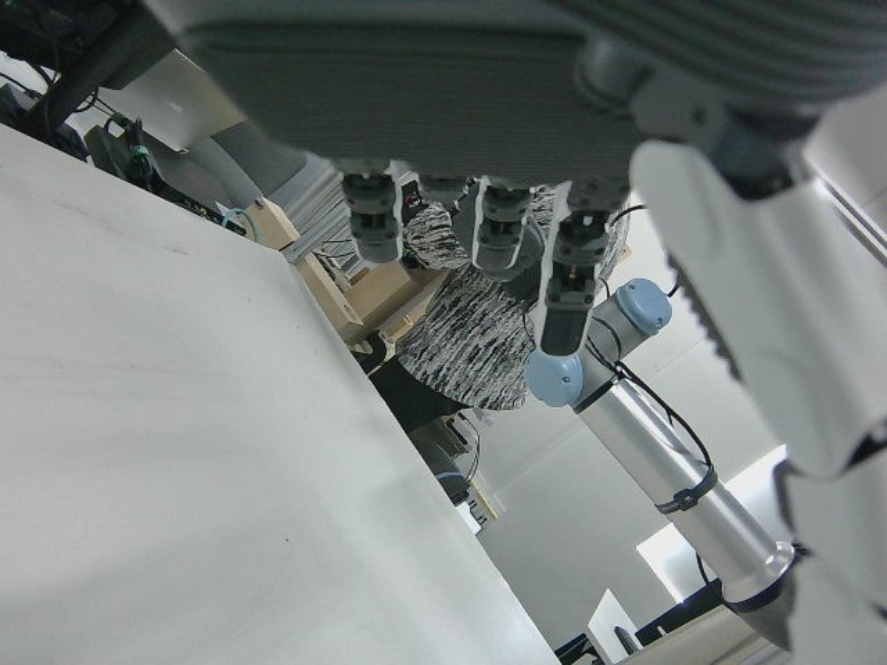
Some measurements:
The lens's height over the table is 370 mm.
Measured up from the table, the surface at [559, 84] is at 391 mm.
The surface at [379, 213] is 349 mm above the table.
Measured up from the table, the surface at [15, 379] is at 0 mm.
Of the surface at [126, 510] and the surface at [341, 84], the surface at [126, 510] is lower.
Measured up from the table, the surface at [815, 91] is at 407 mm.
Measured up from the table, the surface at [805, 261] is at 399 mm.
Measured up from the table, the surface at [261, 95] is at 359 mm.
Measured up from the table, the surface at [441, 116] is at 376 mm.
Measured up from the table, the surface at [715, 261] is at 392 mm.
